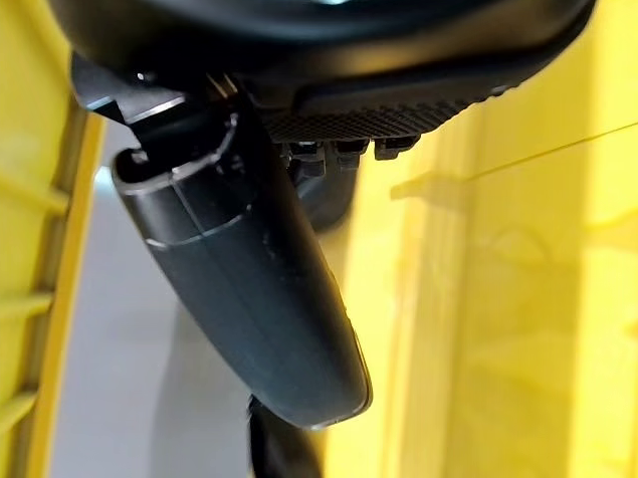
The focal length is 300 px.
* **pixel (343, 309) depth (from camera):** 3 inches.
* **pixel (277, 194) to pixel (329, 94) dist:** 1 inch.
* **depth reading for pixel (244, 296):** 3 inches.
